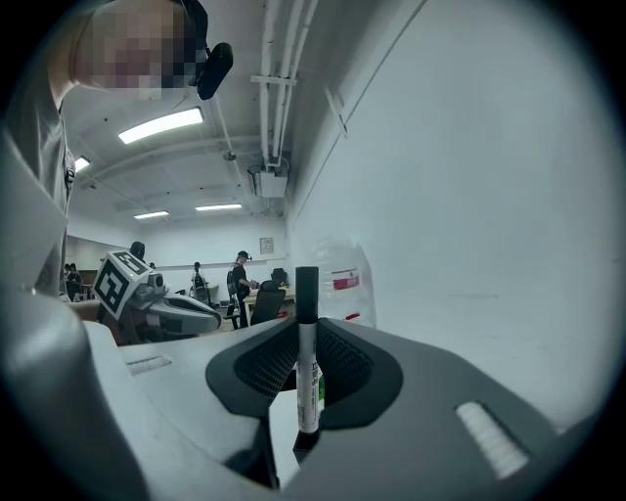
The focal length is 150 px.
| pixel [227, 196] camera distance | 3.64m. |
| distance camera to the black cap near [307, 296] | 0.11m. |
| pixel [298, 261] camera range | 2.92m. |
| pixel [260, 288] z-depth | 2.00m. |
